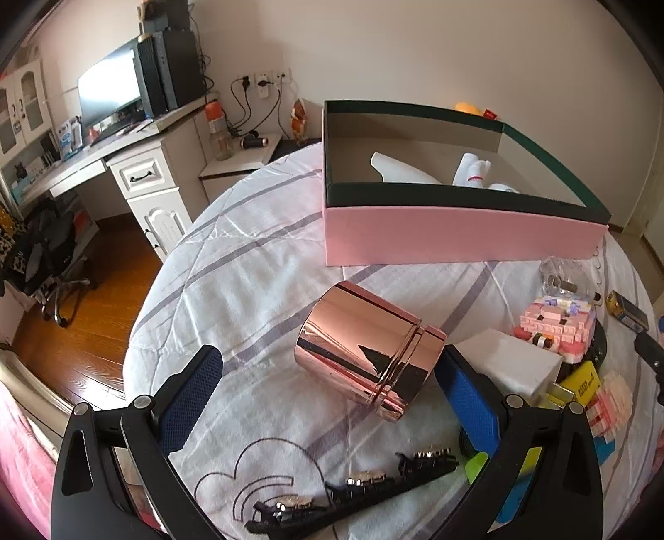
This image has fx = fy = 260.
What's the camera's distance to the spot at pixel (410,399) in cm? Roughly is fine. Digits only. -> 8
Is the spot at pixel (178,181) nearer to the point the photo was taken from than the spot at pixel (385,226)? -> no
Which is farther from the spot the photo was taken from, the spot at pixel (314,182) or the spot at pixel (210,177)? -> spot at pixel (210,177)
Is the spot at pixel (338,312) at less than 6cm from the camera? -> no
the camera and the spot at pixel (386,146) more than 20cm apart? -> yes
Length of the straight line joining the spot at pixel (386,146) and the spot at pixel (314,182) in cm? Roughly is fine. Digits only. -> 12
